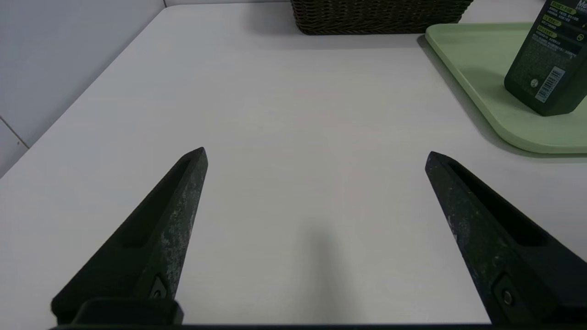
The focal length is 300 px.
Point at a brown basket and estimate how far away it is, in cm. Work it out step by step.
Location: (324, 16)
Endpoints: (295, 17), (460, 17)
Size in pixels = 460 - 295 = 165 px
True size ≈ 23.5 cm
Depth = focal length * true size / size in pixels = 300 * 23.5 / 165 = 42.7 cm
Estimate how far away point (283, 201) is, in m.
0.217
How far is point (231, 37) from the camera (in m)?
0.435
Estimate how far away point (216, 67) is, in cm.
37.0
